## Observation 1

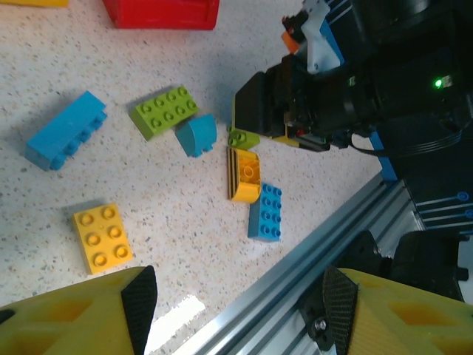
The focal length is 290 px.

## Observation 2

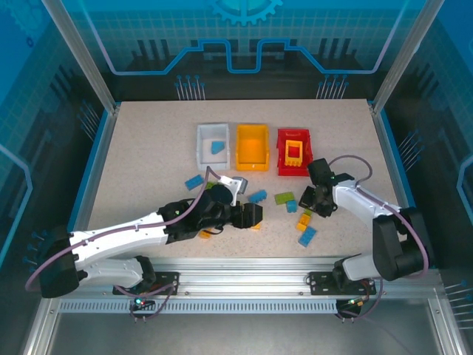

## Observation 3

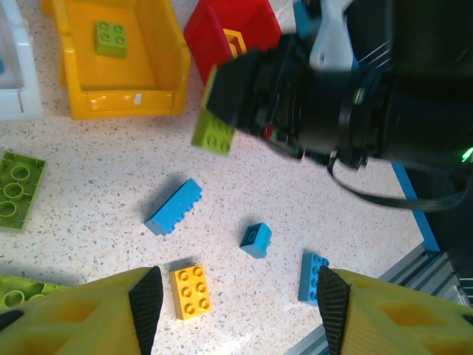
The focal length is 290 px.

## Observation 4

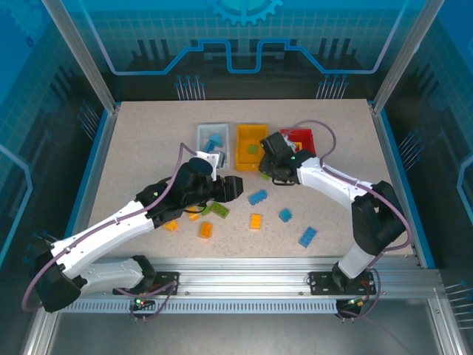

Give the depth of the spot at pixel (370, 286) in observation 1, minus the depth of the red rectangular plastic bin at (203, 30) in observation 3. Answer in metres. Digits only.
-0.298
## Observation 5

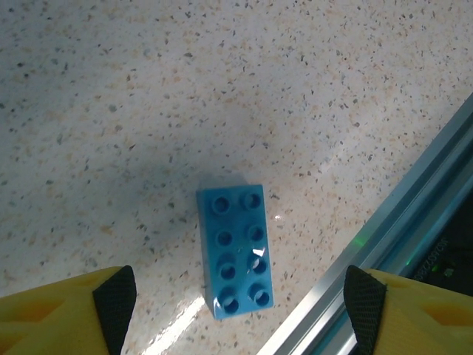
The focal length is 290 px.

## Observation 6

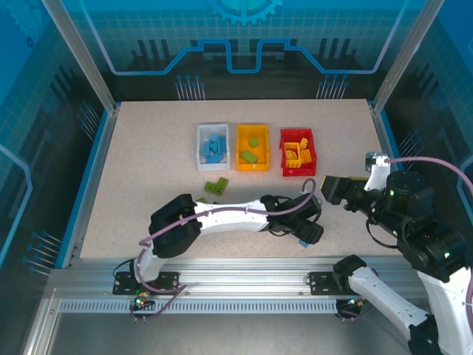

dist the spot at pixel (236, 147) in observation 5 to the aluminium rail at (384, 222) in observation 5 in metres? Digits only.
0.117
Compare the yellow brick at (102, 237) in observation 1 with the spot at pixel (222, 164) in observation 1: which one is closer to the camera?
yellow brick at (102, 237) in observation 1
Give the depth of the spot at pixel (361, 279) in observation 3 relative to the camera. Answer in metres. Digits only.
0.078
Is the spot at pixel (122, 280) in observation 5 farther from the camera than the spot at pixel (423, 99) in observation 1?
no
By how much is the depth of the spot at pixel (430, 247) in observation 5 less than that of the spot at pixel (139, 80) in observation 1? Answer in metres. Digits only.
0.093
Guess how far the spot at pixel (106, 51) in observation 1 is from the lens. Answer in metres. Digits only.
0.282
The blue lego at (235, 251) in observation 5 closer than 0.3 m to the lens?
yes
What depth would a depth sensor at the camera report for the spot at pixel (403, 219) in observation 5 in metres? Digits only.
0.202
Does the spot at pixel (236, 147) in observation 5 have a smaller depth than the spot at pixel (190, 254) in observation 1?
yes
